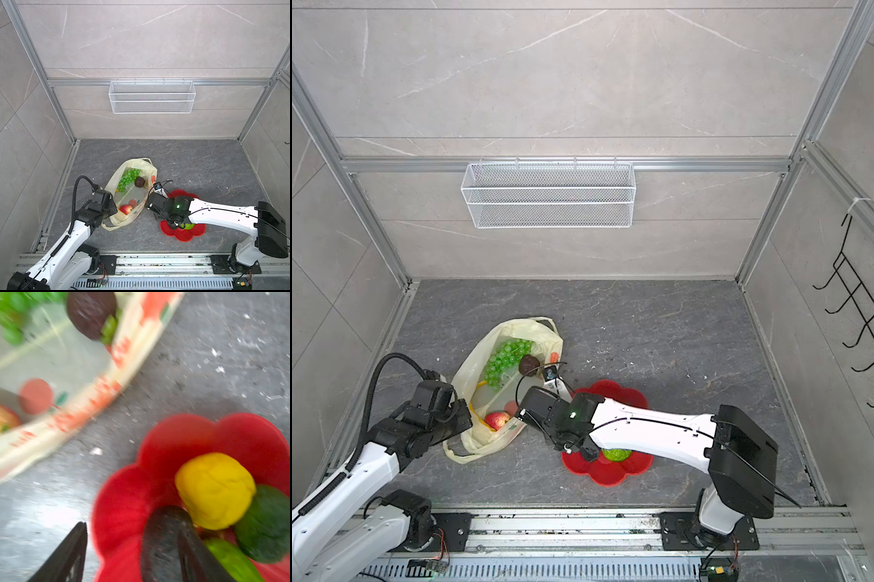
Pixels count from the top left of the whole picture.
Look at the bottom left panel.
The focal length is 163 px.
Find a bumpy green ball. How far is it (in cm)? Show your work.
Pixel: (270, 525)
Edges: (252, 559), (288, 497)
Apparent span = √((288 − 252)² + (559 − 497)²) = 72 px
True span ≈ 7.0 cm
Distance = focal length × true span ÷ apparent span = 163 × 7.0 ÷ 72 = 15.8 cm
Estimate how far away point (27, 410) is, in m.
0.201
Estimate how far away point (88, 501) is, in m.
0.197
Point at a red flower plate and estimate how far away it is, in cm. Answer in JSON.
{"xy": [161, 447], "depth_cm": 17.1}
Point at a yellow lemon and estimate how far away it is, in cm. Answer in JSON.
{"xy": [215, 490], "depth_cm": 14.6}
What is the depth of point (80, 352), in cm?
21.4
